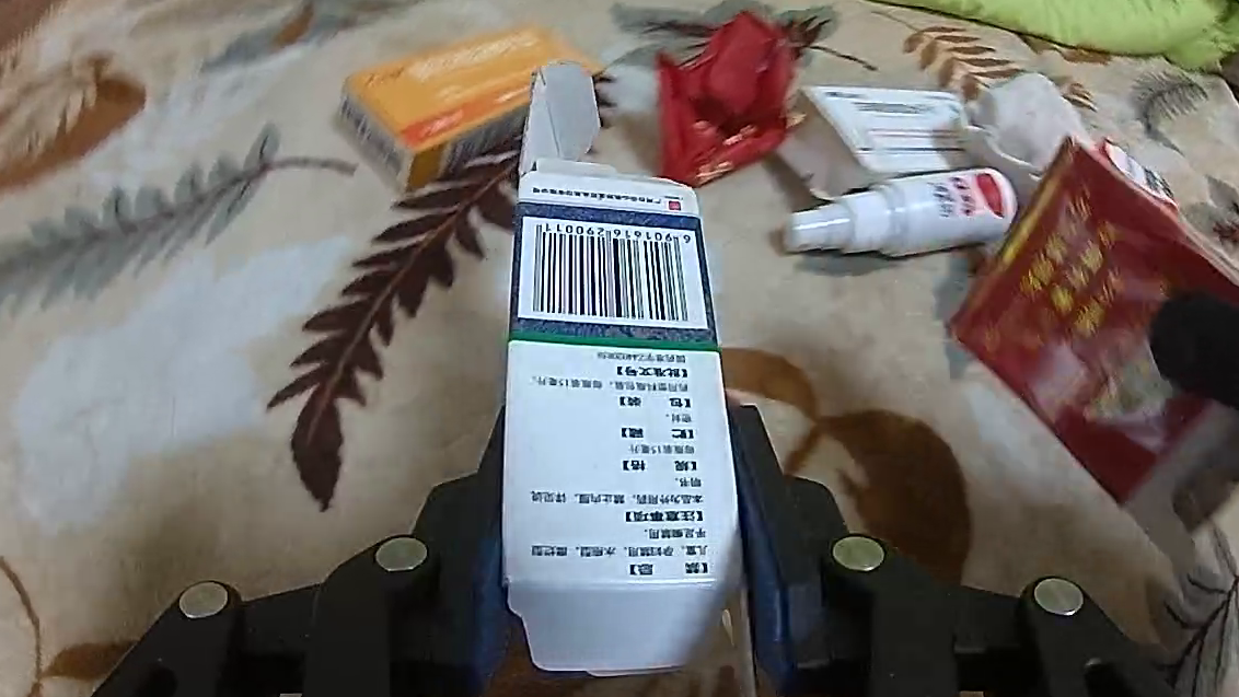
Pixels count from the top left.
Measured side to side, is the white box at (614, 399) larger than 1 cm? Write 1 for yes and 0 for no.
1
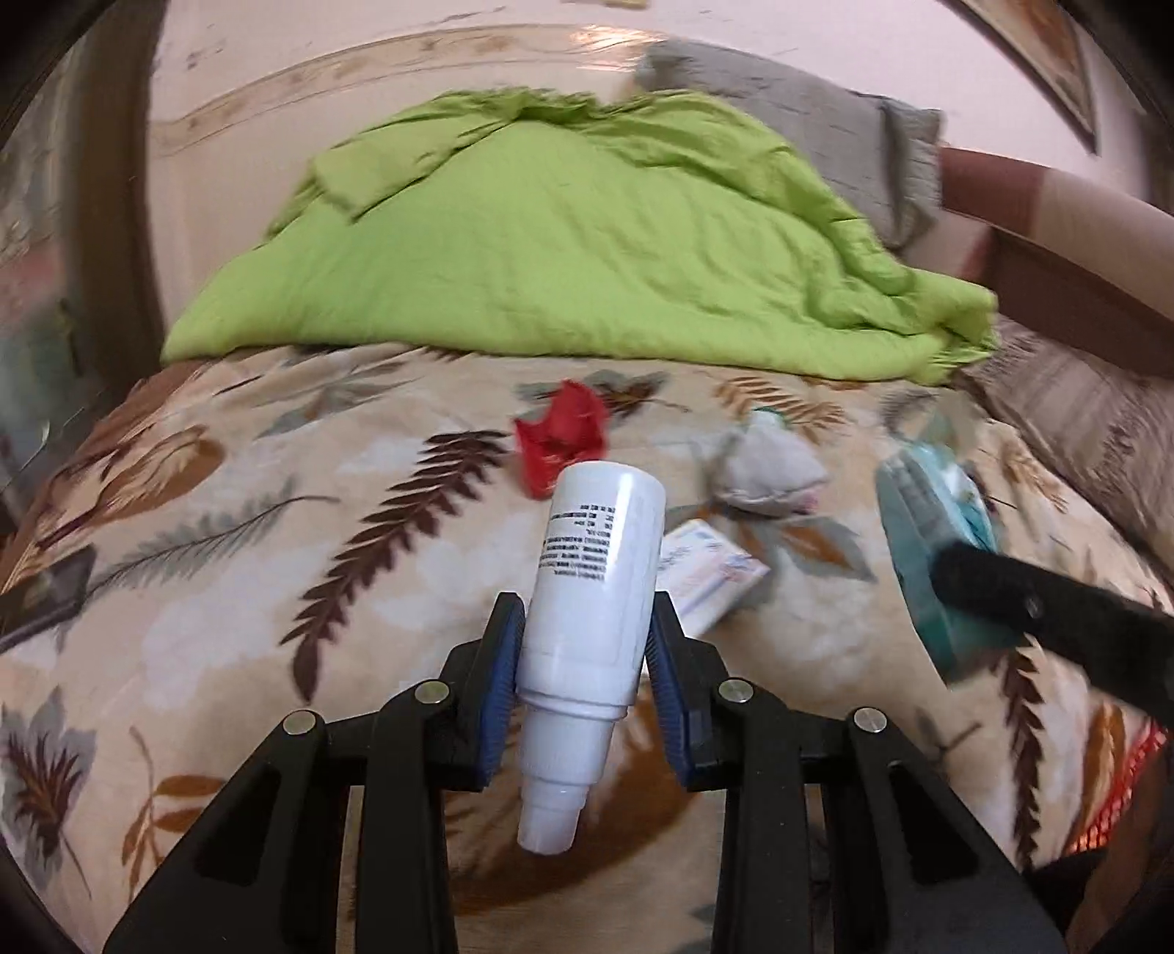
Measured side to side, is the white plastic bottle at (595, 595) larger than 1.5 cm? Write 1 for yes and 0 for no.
1
